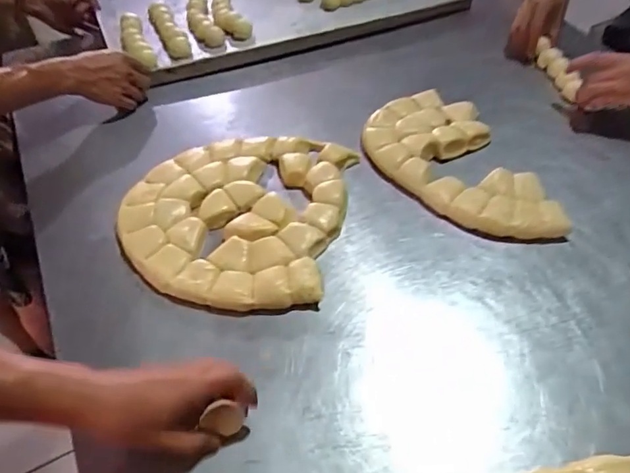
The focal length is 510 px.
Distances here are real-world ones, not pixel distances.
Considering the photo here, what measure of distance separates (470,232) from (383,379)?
0.245 meters

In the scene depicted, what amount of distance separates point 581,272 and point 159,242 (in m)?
0.522

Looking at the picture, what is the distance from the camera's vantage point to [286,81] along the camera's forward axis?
0.905m

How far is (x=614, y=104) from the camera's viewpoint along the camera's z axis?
78.8 cm

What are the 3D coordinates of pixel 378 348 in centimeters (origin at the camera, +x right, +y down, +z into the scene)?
(7.0, 12.5, 57.1)

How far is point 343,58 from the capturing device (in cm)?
97.0

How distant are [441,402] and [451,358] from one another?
2.10 inches

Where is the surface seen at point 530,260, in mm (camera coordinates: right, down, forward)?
(271, 30, 645)

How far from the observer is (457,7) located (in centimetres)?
101.0

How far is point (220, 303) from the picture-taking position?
0.597 m

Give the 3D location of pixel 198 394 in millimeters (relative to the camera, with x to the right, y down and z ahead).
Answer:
(-105, 142, 462)

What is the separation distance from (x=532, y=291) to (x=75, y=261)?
56.6 centimetres

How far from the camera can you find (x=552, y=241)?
657 mm

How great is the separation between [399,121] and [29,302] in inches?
28.17

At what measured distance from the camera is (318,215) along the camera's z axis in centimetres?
66.3

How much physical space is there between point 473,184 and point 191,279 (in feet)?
1.303

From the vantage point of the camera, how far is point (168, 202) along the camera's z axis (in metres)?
0.684

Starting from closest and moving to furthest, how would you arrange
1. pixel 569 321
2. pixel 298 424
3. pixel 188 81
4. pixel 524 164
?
pixel 298 424 < pixel 569 321 < pixel 524 164 < pixel 188 81

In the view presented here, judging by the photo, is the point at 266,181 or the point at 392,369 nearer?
the point at 392,369

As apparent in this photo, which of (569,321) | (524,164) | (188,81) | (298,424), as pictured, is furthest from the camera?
(188,81)

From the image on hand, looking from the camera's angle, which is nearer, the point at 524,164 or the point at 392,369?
the point at 392,369

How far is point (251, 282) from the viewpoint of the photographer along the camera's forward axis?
0.606 metres

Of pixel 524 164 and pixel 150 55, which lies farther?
pixel 150 55
